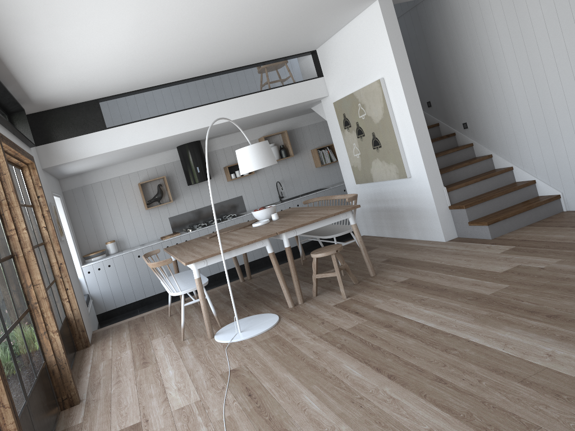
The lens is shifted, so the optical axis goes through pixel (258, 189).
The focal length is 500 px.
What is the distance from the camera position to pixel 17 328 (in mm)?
3334

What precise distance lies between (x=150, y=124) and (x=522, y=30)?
4.50 m

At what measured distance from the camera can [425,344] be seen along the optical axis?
125 inches

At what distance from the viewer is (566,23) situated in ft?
16.0

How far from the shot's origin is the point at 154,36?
4.63 metres

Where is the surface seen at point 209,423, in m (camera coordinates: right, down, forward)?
(-0.29, 1.40, 2.96)

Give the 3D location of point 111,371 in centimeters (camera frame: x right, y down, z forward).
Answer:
(-133, 165, 448)

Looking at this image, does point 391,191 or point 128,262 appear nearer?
point 391,191

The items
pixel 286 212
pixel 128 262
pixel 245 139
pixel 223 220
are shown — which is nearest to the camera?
pixel 286 212

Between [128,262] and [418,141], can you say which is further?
[128,262]

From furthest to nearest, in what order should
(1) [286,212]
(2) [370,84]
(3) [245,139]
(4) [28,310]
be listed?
(3) [245,139], (1) [286,212], (2) [370,84], (4) [28,310]

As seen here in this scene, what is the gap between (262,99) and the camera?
6.98 metres

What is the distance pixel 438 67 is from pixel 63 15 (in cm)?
498

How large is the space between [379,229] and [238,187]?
2.80 m

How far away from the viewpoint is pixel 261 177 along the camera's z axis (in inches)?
351

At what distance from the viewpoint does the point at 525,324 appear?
305 cm

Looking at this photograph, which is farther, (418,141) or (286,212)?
(286,212)

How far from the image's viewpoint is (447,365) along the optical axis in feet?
9.27

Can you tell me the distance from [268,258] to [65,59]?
4.83 m

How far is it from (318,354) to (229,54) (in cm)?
387

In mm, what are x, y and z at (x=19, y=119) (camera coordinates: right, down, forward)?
(-2701, -785, 5590)

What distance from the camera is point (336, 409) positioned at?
8.85ft

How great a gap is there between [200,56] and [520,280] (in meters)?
4.02
